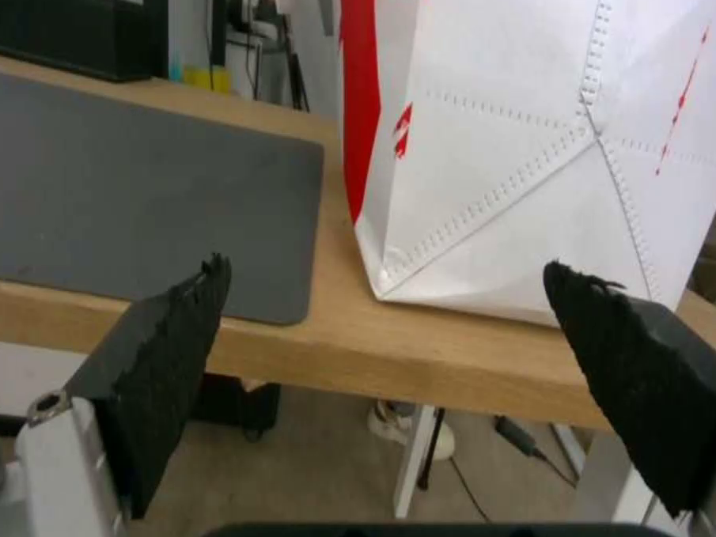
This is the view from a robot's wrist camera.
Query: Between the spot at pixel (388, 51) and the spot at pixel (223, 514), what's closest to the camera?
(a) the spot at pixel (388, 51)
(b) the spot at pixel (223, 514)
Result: a
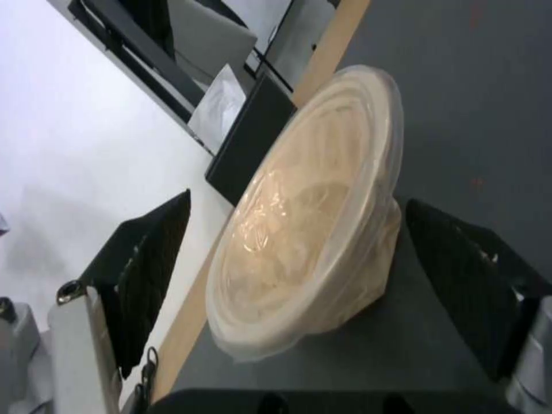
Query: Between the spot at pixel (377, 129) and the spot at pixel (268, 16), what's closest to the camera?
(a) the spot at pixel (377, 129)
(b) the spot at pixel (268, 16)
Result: a
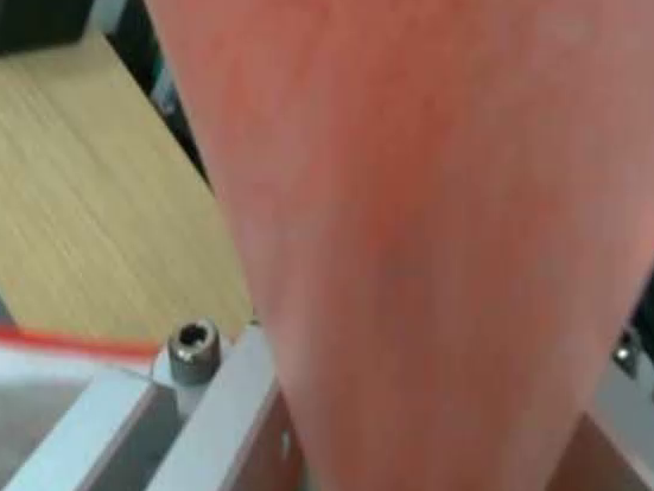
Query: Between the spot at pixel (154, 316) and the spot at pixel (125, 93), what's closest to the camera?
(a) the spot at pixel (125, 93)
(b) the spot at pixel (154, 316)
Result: b
